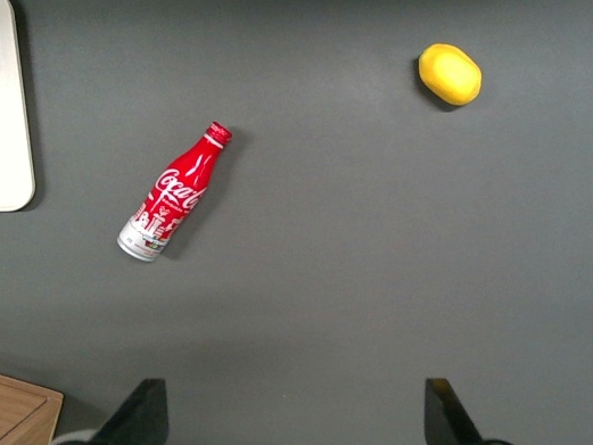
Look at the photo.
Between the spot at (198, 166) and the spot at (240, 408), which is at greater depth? spot at (240, 408)
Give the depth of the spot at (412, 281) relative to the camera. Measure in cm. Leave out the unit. 58.2
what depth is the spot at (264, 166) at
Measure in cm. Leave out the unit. 56.5
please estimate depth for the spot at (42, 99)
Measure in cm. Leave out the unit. 56.0
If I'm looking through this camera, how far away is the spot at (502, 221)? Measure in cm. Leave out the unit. 56.7
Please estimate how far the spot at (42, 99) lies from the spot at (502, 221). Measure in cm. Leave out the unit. 60.6
